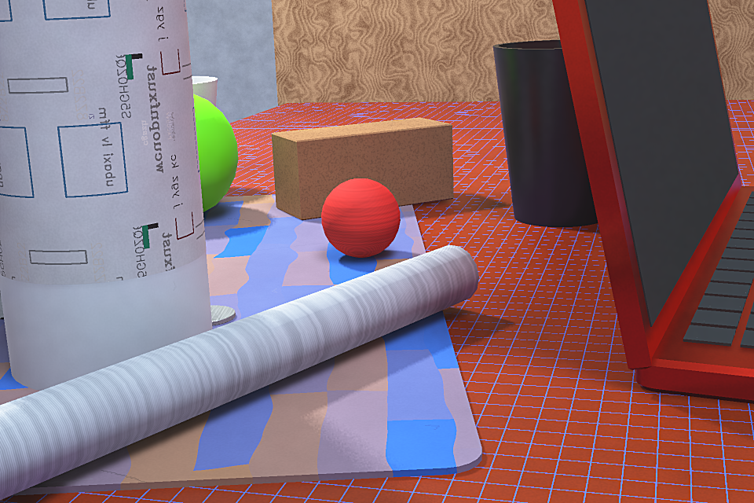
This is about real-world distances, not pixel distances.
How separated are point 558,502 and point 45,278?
0.188 m

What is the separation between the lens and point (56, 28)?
1.106 feet

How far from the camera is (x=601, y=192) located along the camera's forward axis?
0.345 meters

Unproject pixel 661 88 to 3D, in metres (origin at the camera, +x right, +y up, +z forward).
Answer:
(0.118, 0.067, 0.436)

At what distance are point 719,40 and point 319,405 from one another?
0.875 meters

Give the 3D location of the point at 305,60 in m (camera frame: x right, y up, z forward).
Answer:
(-0.083, 0.220, 1.219)

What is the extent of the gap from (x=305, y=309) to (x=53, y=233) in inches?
3.54

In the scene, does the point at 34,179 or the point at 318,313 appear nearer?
the point at 34,179

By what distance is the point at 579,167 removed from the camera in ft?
1.891

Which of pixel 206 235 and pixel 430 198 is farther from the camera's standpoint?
pixel 430 198

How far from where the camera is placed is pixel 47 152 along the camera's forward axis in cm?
34.7

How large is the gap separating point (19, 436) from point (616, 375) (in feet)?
0.661

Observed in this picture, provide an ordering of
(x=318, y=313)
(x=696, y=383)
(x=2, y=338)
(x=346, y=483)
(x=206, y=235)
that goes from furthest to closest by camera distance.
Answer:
(x=206, y=235) → (x=2, y=338) → (x=318, y=313) → (x=696, y=383) → (x=346, y=483)

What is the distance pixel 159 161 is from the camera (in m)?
0.362

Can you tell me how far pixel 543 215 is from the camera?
58.9 centimetres

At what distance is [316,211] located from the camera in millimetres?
623

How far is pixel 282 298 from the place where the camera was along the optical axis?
0.471m

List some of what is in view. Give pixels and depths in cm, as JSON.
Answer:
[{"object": "ball", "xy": [360, 218], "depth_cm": 51.1}, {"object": "box", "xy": [363, 153], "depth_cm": 62.9}]
